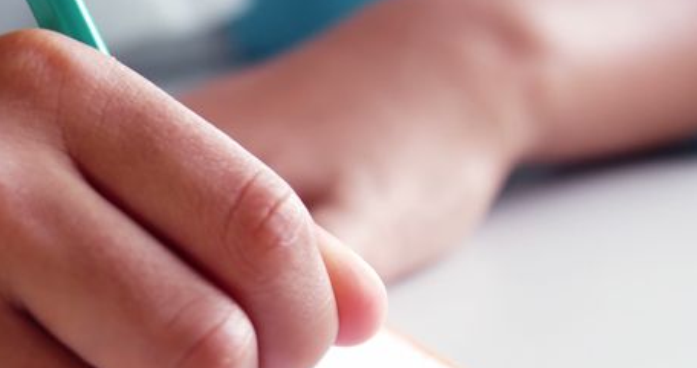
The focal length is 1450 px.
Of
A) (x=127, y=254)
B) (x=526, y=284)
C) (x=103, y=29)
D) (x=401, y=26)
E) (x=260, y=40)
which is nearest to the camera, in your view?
(x=127, y=254)

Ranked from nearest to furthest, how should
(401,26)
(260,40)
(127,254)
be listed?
(127,254) → (401,26) → (260,40)

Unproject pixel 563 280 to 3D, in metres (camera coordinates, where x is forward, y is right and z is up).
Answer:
(0.42, 0.06, -0.03)

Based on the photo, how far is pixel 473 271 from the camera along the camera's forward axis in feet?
1.43

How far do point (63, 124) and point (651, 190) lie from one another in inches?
12.0

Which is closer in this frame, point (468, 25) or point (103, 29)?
point (468, 25)

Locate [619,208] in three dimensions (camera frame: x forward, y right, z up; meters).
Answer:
(0.50, 0.09, -0.01)

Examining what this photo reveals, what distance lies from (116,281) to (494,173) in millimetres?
246

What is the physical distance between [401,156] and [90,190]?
21cm

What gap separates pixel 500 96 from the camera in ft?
1.60

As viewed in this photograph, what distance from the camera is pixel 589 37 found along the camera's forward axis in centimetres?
52

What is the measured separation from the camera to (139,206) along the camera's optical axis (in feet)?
0.83

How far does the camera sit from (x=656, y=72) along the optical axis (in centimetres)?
53

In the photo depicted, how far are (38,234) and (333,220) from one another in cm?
18

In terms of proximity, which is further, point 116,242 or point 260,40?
point 260,40

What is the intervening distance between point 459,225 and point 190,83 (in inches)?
9.1

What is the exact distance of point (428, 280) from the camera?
1.41 ft

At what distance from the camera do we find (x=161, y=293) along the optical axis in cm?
24

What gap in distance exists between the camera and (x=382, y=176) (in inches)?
17.3

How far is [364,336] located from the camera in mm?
282

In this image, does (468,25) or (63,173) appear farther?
(468,25)

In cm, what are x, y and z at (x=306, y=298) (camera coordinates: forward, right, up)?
(26, -1, -2)

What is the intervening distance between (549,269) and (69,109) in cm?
21
